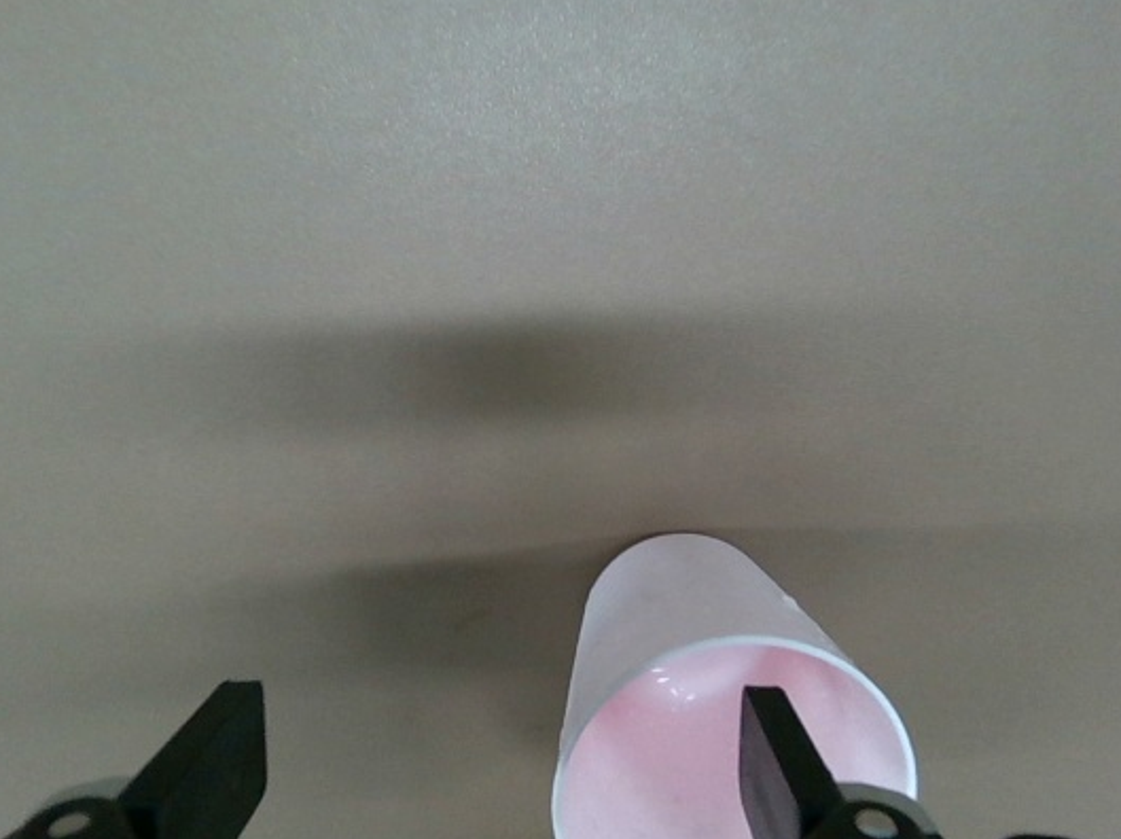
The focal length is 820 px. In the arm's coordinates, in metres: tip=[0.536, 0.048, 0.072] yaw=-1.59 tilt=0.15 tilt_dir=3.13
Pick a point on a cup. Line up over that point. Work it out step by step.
Cup: pixel (689, 623)
Where the gripper would land: (521, 542)
Error right in the image ≈ 0.038 m
Error up in the image ≈ 0.011 m, ignoring height (the point only appears below the landing spot because of the viewpoint)
Image right, in the arm's axes = (cos(yaw), sin(yaw)) = (cos(-1.59), sin(-1.59)) = (-0.019, -1.000)
Image up, in the arm's axes = (-sin(yaw), cos(yaw)) = (1.000, -0.019)
Move = error right × image right + error up × image up = 0.038 × (-0.019, -1.000) + 0.011 × (1.000, -0.019) = (0.010, -0.038) m
Target = tip + move = (0.536, 0.048) + (0.010, -0.038) = (0.546, 0.010) m
Length of the move = √(0.010² + (-0.038)²) = 0.039 m
Lined up before the move (within 0.02 m)? 0.039 ≥ 0.02, so no
